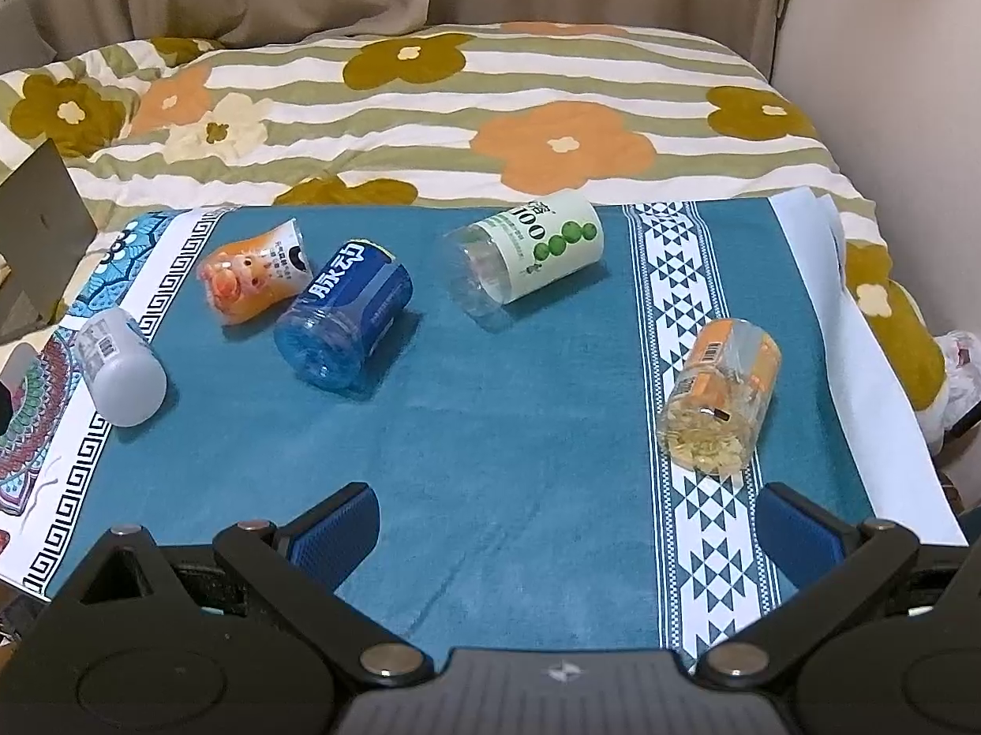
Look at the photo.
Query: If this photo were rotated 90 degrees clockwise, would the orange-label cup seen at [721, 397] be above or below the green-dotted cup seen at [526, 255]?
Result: below
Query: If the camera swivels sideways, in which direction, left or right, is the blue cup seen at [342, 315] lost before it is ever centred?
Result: right
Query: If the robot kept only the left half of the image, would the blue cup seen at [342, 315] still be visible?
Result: yes
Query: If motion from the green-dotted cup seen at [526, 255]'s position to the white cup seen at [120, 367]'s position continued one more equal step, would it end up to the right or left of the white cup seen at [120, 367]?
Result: left
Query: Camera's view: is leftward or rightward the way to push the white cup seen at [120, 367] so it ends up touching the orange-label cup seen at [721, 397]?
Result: rightward
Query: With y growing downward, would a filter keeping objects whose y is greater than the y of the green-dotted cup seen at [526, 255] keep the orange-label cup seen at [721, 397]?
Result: yes
